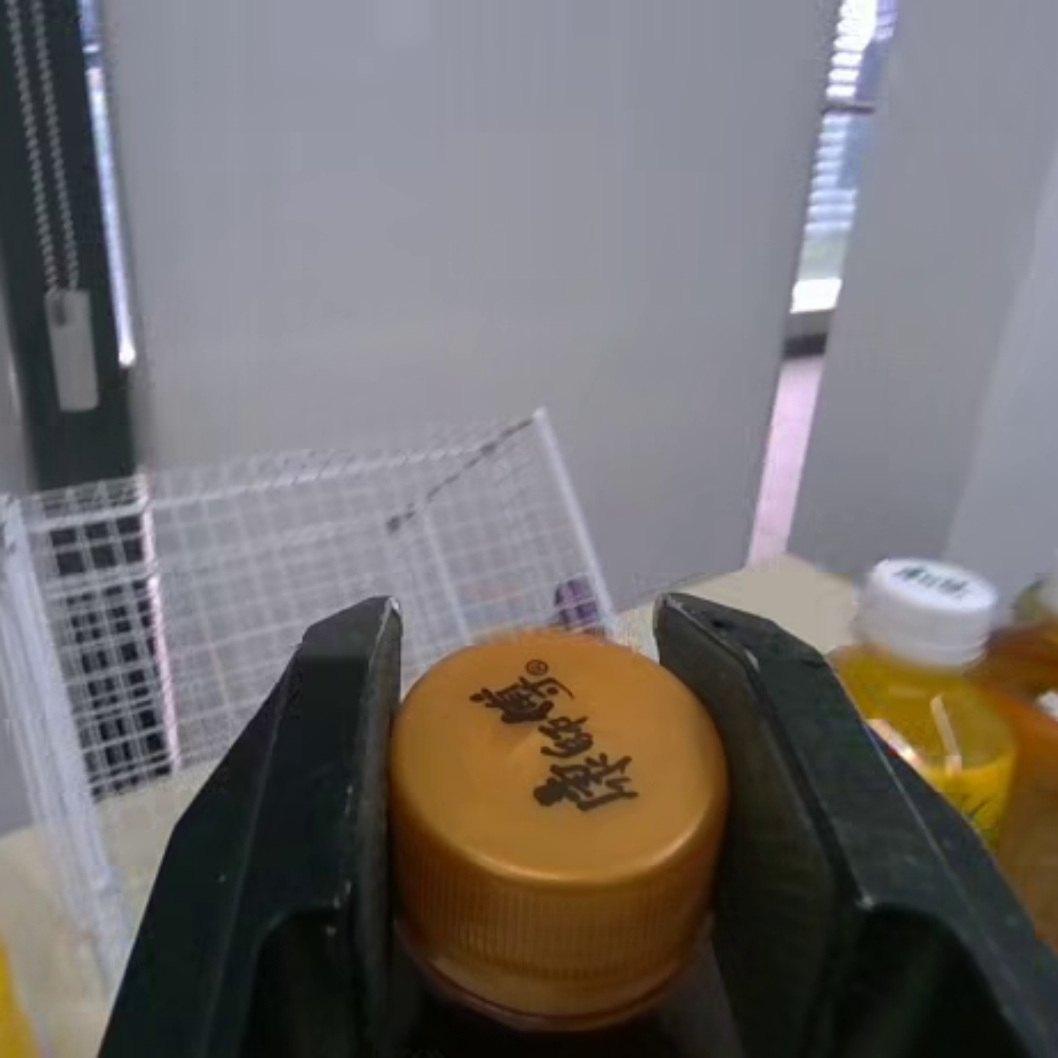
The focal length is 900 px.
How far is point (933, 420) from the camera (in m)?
0.899
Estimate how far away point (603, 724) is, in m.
0.080
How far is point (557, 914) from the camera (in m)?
0.067
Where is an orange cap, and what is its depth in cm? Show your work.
Pixel: (557, 782)
Endpoints: (557, 633), (557, 1027)
Apparent size = 1027 − 633 = 394 px
Real size ≈ 3.5 cm
Distance from the camera = focal length × real size ÷ apparent size = 900 × 3.5 ÷ 394 = 8.0 cm
